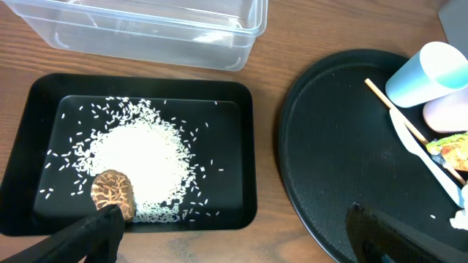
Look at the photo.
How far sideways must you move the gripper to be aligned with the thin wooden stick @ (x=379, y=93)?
Right 23.5 cm.
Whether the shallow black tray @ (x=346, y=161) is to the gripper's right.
Yes.
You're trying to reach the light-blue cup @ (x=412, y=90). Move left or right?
Right.
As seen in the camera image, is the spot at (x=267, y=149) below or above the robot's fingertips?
Above.
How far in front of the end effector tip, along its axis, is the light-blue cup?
About 26.8 cm.
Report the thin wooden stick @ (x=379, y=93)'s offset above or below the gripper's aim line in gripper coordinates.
Down 4.2 cm.
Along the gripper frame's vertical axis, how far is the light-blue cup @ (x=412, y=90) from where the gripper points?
Down 2.5 cm.
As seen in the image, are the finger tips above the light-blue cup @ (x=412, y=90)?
No.
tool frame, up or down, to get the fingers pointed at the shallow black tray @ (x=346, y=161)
Down.
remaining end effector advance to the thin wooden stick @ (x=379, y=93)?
About 30.5 cm.
